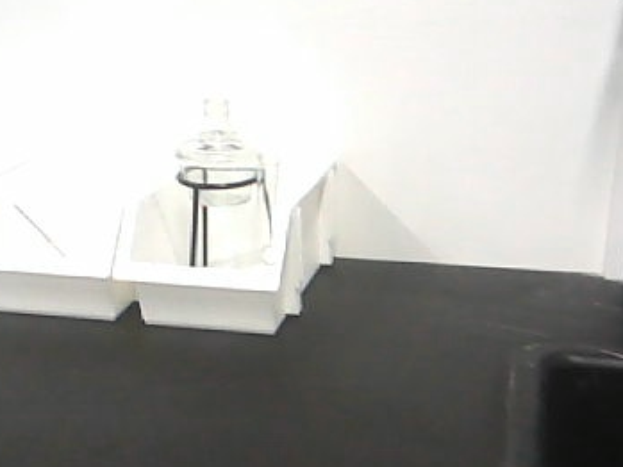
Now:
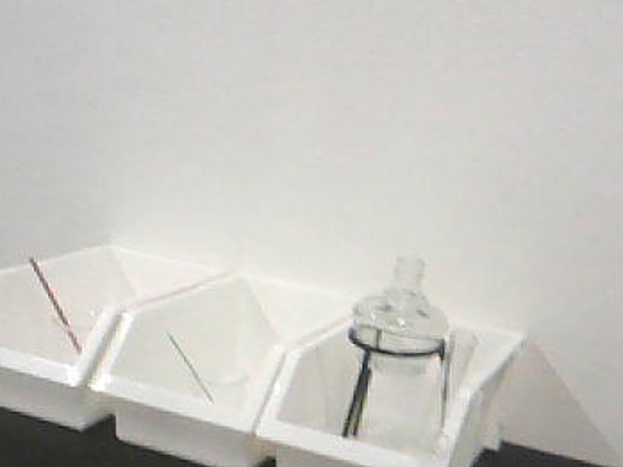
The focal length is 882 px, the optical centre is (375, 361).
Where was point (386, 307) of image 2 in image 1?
[204, 147]
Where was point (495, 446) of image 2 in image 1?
[328, 261]
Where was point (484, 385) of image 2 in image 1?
[301, 202]
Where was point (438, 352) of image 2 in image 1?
[255, 178]
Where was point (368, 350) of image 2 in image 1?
[196, 187]
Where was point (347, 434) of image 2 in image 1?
[194, 264]
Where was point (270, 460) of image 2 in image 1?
[134, 303]
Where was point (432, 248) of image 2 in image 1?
[242, 93]
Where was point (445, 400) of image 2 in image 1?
[270, 219]
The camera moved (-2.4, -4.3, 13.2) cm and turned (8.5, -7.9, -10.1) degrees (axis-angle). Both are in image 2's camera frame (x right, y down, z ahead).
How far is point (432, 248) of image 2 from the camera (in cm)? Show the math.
Same point in image 1: (242, 93)
Lens distortion: small
Corrected for the turn = (242, 93) rotated by (-8.5, 7.9, 10.1) degrees = (402, 224)
Disparity in x = 402 - 432 = -30 px
Pixels from centre = 402 - 375 = 27 px
Depth = (focal length * move right - pixels from centre * move ahead) / disparity = (882 * (-2.4) - 27 * 13.2) / (-30) = (-2116.8 - 356.4) / (-30) = -2473.2 / (-30) = 82.4 cm
